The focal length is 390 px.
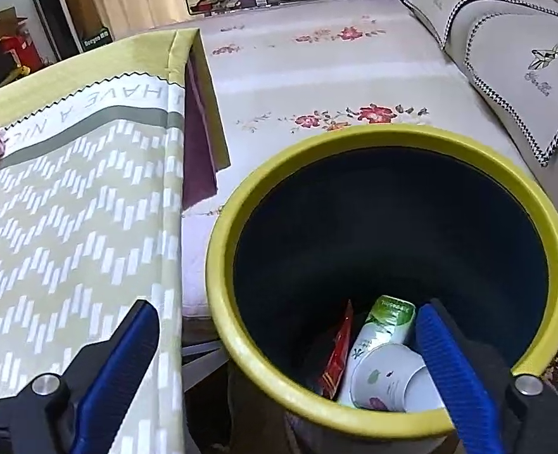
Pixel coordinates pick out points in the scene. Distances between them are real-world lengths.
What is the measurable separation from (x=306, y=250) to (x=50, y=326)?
230 millimetres

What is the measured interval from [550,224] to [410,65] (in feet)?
4.433

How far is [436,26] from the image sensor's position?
1358 mm

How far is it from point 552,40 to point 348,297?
3.216ft

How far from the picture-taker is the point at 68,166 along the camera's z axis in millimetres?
263

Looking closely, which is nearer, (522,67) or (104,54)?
(104,54)

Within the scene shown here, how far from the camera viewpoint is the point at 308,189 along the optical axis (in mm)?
321

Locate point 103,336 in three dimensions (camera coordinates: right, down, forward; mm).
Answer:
(-82, 52, 164)

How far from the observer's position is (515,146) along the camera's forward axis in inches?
38.46

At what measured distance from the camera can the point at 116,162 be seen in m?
0.247

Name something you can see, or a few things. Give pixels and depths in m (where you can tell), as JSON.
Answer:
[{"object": "paper cup", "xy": [386, 380]}, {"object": "yellow-rimmed trash bin", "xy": [392, 425], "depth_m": 0.163}]

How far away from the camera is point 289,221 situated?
323 mm

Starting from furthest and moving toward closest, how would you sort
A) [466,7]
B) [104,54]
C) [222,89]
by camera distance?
[222,89]
[466,7]
[104,54]

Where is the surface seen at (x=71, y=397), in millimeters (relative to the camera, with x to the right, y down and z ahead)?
(-45, 37, 70)

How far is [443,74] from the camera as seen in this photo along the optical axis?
1.296 m

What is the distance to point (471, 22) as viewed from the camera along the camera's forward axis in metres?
1.087

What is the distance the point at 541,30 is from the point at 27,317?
1.292 m

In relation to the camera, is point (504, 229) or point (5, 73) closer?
point (504, 229)
